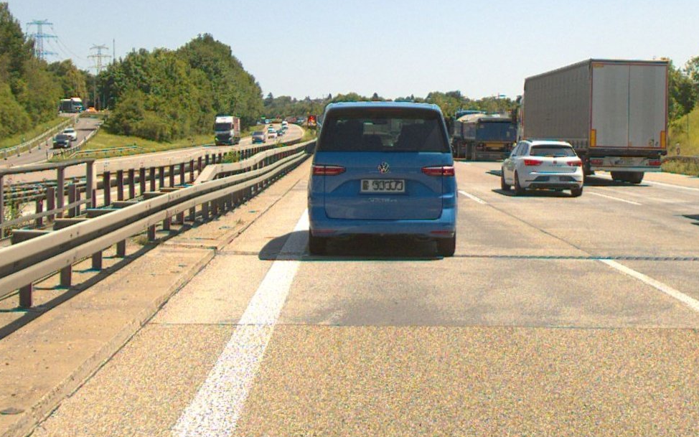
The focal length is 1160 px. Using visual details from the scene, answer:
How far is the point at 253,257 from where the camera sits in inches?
546

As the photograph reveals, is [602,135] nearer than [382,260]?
No

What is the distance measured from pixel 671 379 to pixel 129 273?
6.04 meters

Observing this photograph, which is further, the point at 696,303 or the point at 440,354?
the point at 696,303

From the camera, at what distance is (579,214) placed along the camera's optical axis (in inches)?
876

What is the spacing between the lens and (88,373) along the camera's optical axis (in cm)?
727

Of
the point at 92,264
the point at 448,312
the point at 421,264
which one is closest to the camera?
the point at 448,312

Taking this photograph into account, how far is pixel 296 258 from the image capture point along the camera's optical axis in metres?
13.9

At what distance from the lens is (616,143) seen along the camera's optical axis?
37337 millimetres

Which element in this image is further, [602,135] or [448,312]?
[602,135]

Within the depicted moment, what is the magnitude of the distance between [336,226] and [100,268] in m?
3.06

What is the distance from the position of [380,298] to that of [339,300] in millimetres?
426

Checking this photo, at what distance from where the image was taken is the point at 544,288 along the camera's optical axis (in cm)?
1117

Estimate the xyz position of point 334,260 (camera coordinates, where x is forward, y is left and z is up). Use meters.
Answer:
(13.57, 0.17, -0.47)

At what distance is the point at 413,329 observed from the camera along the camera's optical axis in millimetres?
9022

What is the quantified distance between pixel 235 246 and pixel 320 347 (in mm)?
6993

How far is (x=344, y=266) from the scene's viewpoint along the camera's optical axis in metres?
13.0

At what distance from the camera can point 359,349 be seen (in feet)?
27.1

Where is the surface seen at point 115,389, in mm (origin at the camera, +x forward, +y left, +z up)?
(6876, 1359, -948)

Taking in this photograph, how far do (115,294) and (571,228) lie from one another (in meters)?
10.2

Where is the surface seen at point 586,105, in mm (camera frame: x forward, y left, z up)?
(37876, -7832, 3540)

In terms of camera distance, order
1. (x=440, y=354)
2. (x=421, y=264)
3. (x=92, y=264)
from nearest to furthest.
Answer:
(x=440, y=354)
(x=92, y=264)
(x=421, y=264)

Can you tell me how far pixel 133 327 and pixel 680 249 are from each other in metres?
8.94
